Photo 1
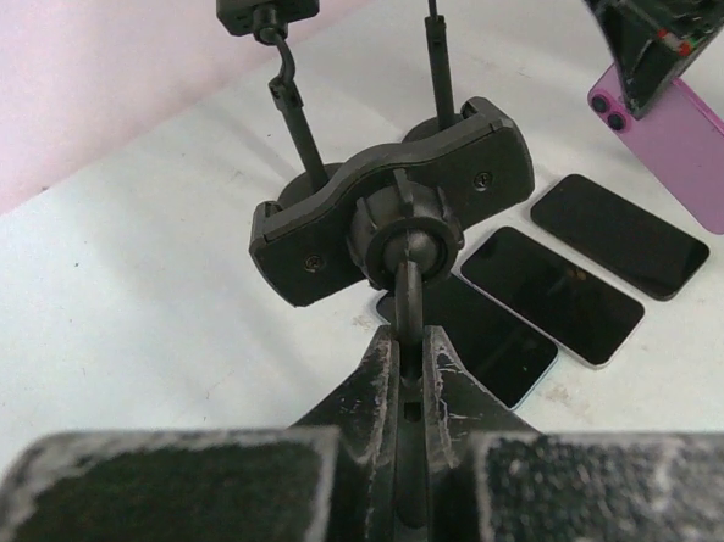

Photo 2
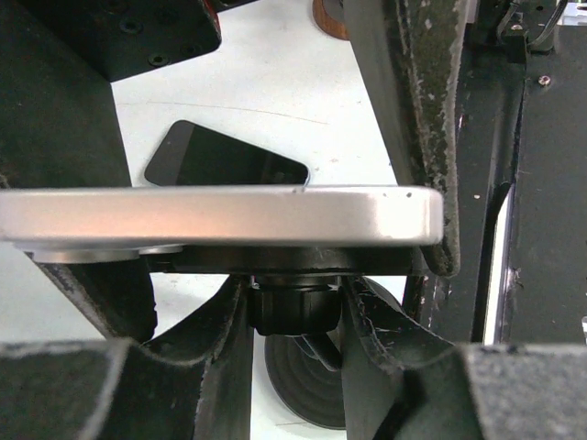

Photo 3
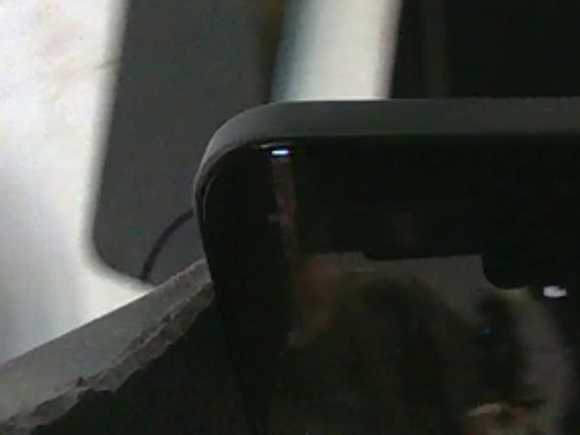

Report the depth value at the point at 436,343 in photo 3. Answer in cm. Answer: 11.2 cm.
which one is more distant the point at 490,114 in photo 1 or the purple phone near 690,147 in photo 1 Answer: My answer is the purple phone near 690,147 in photo 1.
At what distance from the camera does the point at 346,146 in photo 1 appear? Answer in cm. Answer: Its depth is about 59.9 cm.
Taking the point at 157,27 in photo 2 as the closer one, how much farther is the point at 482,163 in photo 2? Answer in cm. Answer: The point at 482,163 in photo 2 is 22.3 cm farther back.
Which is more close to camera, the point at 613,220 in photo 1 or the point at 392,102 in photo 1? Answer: The point at 613,220 in photo 1 is closest.
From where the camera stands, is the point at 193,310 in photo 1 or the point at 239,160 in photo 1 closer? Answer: Looks like the point at 193,310 in photo 1.
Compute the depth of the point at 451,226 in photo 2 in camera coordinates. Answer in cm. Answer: It's about 8.0 cm away.
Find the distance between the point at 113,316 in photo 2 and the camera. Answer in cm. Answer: Roughly 9.4 cm.
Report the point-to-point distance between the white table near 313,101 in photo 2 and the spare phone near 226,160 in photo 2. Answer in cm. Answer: Just about 10.2 cm.
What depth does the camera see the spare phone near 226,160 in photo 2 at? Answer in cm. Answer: It's 36.5 cm away.
